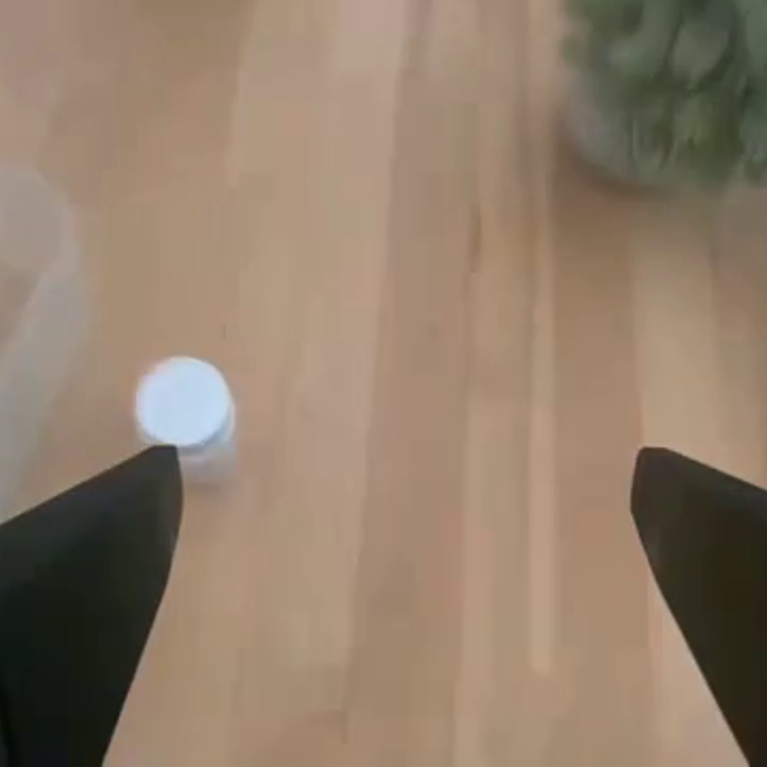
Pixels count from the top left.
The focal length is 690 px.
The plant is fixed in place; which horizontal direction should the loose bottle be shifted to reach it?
right
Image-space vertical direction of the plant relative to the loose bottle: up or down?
up
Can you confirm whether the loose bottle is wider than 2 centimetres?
yes
